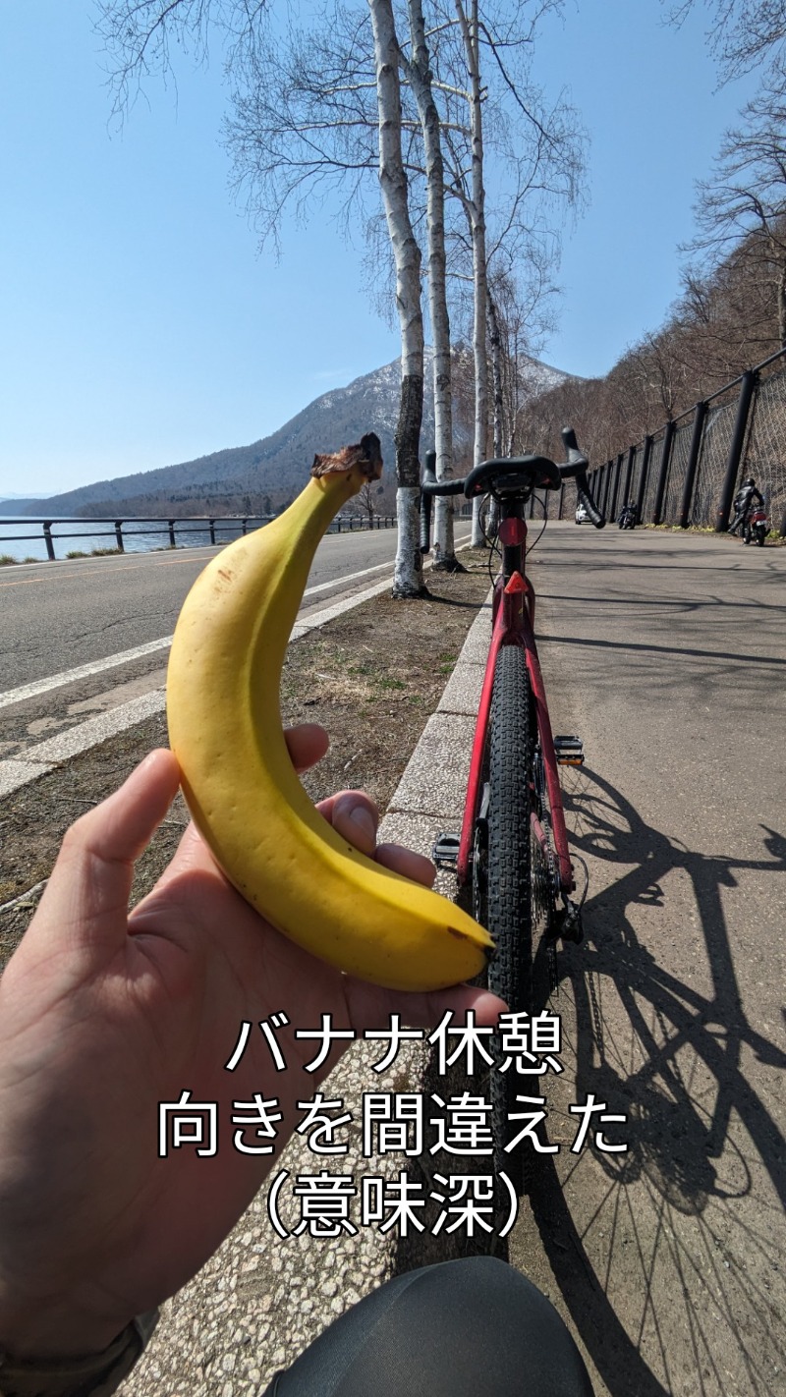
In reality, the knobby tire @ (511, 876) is 43 millimeters wide.
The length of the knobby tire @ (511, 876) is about 610 millimeters.
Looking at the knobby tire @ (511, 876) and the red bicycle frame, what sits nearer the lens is the knobby tire.
